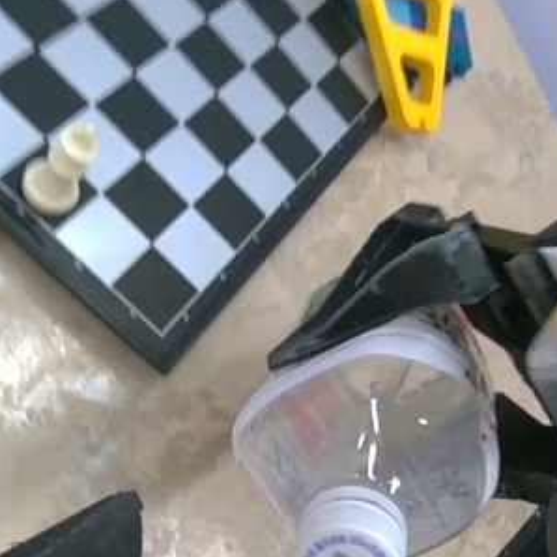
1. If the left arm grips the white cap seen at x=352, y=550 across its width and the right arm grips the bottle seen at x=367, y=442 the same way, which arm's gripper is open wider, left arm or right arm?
Right arm
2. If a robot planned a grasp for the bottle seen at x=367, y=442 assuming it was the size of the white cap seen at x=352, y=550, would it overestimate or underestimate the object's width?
Underestimate
